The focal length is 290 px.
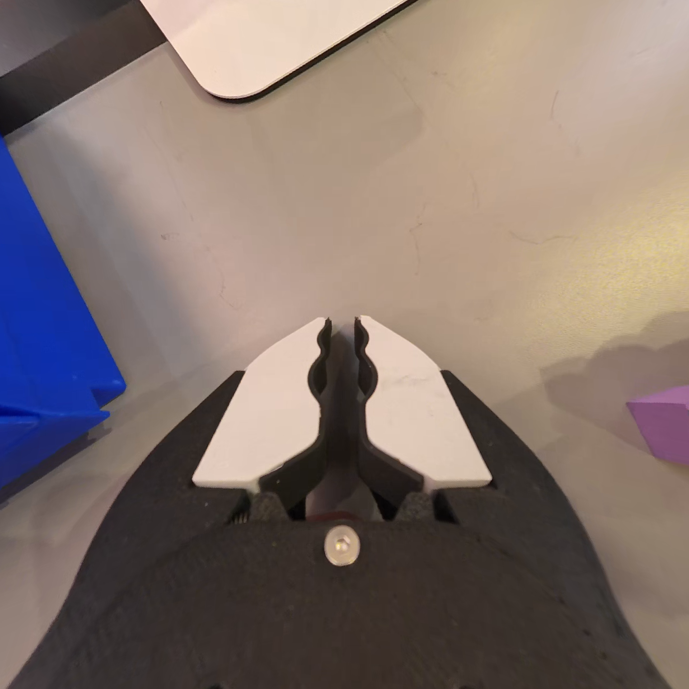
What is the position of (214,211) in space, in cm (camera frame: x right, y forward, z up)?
(-7.4, 16.5, 7.6)

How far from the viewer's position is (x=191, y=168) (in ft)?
0.561

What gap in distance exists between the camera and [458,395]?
0.277 feet

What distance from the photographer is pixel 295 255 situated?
0.513ft

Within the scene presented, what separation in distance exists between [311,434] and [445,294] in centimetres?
10.6

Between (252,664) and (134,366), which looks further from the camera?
(134,366)

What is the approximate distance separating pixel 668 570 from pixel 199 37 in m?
0.370

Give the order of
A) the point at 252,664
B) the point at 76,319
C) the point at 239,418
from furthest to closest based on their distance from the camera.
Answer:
the point at 76,319, the point at 239,418, the point at 252,664

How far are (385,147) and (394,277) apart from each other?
78 millimetres

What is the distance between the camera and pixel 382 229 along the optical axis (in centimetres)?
15.5

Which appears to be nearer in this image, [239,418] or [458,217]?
[239,418]

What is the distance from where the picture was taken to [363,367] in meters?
0.101

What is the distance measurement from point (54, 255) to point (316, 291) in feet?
0.475

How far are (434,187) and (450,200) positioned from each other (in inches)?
0.46

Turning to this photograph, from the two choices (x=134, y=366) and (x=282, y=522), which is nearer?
(x=282, y=522)

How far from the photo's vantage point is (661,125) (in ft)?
0.501

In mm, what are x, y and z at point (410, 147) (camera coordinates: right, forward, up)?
(37, 162, 111)

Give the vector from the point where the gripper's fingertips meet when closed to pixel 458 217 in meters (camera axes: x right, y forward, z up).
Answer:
(0.060, 0.010, 0.057)

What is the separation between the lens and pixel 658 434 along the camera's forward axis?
0.395 feet

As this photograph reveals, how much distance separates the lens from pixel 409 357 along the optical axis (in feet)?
0.328

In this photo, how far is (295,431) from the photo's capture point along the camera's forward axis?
2.89 inches

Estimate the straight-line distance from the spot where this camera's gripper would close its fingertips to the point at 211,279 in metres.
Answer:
0.078

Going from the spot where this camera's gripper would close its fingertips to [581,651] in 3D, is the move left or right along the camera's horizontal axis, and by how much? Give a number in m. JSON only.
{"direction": "right", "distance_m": 0.032}

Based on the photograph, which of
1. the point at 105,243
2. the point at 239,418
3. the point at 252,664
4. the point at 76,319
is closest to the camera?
the point at 252,664

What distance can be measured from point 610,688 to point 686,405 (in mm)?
117

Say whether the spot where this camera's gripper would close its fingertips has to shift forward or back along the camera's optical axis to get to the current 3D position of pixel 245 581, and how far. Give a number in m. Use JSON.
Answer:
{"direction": "back", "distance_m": 0.098}

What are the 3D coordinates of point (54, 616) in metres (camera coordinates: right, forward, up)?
(-0.133, 0.133, -0.125)
